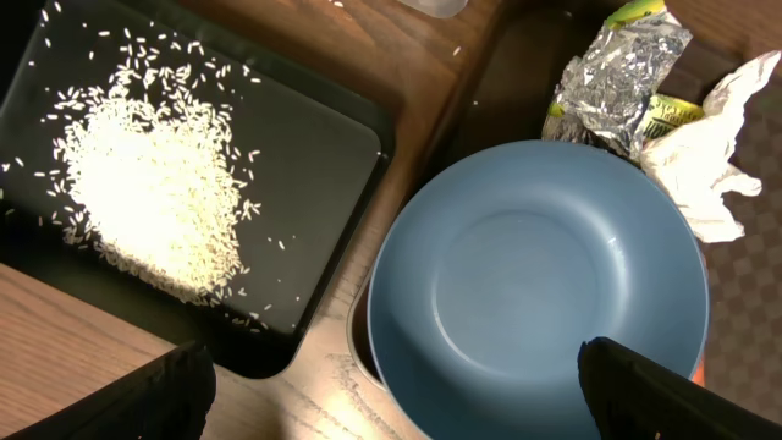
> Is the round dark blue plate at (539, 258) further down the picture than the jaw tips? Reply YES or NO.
NO
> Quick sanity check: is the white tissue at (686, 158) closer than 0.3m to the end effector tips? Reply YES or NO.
YES
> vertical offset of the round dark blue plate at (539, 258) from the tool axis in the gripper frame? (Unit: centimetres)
down: 7.3cm
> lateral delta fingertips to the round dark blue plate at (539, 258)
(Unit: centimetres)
right: 10.2cm
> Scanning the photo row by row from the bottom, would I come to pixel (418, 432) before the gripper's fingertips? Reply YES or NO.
YES
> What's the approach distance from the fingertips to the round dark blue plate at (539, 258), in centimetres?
16.7cm
